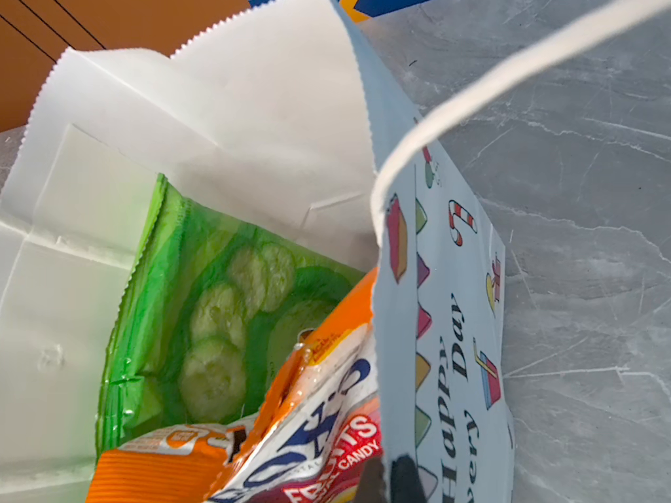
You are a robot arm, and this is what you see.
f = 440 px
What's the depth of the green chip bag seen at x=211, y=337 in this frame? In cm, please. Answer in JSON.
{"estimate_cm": 21.3}

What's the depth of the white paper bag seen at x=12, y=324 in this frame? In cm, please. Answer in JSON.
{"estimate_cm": 18.7}

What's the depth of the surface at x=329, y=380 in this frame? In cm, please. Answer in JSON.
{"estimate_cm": 15.4}

